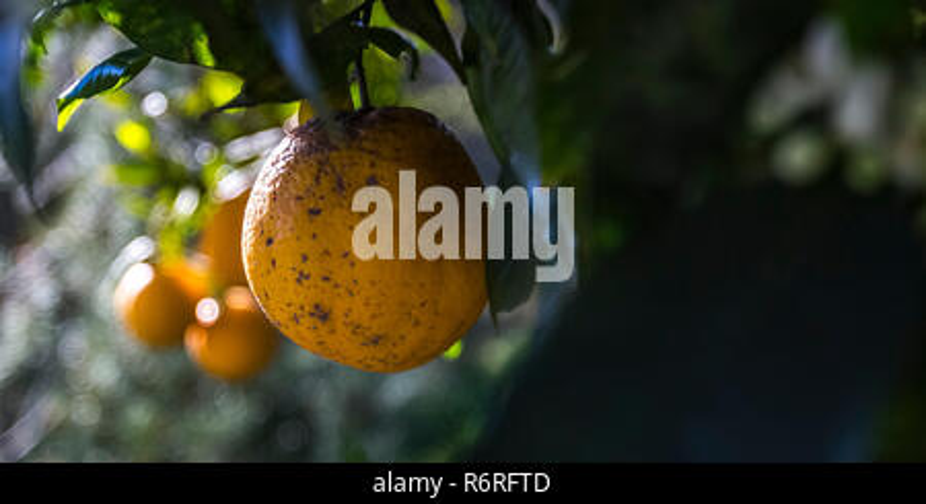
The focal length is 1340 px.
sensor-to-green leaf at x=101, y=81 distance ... 39.3 centimeters
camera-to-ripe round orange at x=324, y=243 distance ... 41.1 centimeters
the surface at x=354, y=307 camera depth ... 41.9 centimeters
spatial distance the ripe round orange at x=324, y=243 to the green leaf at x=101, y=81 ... 8.1 centimeters
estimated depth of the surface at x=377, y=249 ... 41.3 centimeters
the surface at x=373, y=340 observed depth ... 42.6 centimeters
